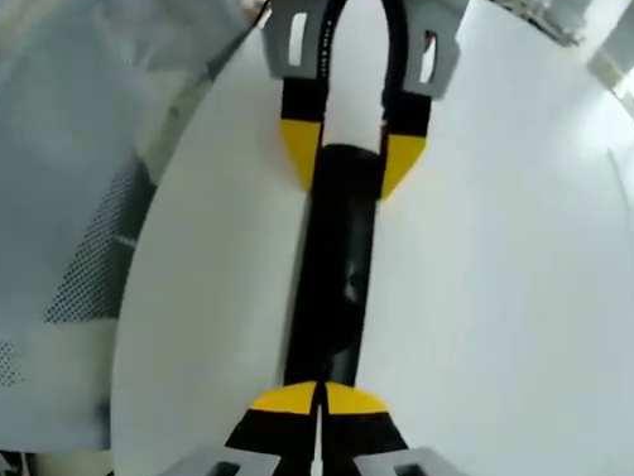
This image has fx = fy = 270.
[request] Can you tell how far the remote at pixel <334, 282> is from the camera?
[A] 21.2 centimetres
[B] 8.6 centimetres
[C] 13.5 centimetres
[reply] C
[request] Which is nearest the camera out of the spot at pixel <412, 90> and the spot at pixel <358, 102>?
[A] the spot at pixel <412, 90>
[B] the spot at pixel <358, 102>
[reply] A
[request] depth from camera for the spot at pixel <190, 317>
[A] 13.7 centimetres
[B] 21.5 centimetres
[C] 8.8 centimetres
[D] 33.8 centimetres
[reply] A
[request] Compute the depth of the spot at pixel <456, 443> in camera coordinates.
[A] 6.3 centimetres
[B] 3.4 centimetres
[C] 11.8 centimetres
[reply] C
[request] need distance the spot at pixel <397, 450> to the remote at pixel <334, 282>
[A] 4.5 centimetres
[B] 9.1 centimetres
[C] 3.2 centimetres
[D] 6.4 centimetres
[reply] B
[request] Checking: how far is the spot at pixel <268, 384> from my camera right now?
[A] 4.6 centimetres
[B] 12.9 centimetres
[C] 2.8 centimetres
[D] 7.7 centimetres
[reply] B
[request] Would you say the spot at pixel <397, 450> or the spot at pixel <196, 351> is farther from the camera?
[A] the spot at pixel <397, 450>
[B] the spot at pixel <196, 351>
[reply] B
